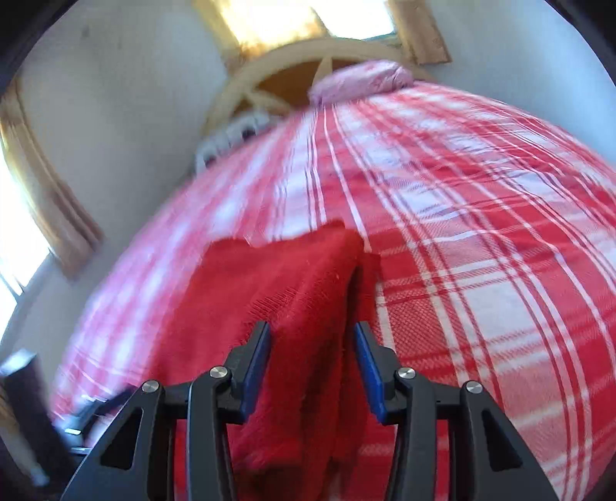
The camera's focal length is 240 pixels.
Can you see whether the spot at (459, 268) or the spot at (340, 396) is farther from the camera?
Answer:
the spot at (459, 268)
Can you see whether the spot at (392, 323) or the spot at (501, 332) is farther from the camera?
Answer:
the spot at (392, 323)
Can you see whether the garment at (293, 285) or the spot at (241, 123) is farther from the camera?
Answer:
the spot at (241, 123)
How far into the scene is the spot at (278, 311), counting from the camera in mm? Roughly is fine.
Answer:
roughly 143 mm
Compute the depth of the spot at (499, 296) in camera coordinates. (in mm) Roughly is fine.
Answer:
roughly 130 mm
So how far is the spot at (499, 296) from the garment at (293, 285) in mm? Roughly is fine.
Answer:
roughly 150 mm
